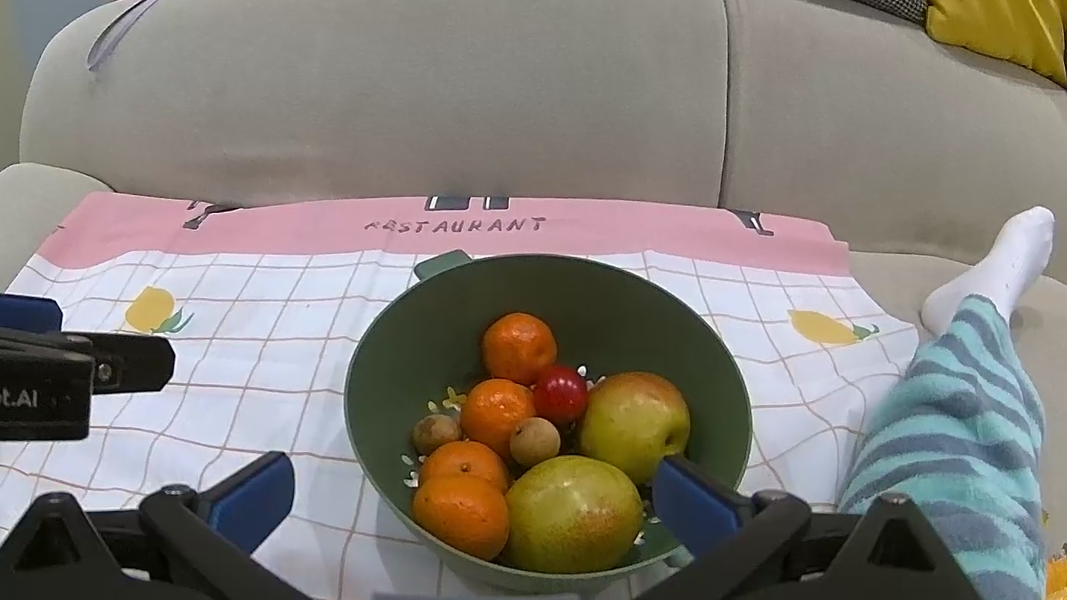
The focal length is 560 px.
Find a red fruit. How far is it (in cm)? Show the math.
Location: (560, 392)
Edges: (537, 380), (584, 412)
Size in the image = √((584 - 537)² + (412 - 380)²) = 57 px
Real size ≈ 3.1 cm
Depth = focal length × real size / size in the image = 560 × 3.1 / 57 = 30.5 cm
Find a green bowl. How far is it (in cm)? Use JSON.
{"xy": [634, 301], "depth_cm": 31.8}
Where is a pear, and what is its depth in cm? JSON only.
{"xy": [572, 514], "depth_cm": 23.1}
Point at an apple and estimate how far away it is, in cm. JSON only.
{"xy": [634, 426], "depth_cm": 27.0}
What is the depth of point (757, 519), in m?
0.078
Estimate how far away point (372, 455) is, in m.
0.252
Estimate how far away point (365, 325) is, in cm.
40.1
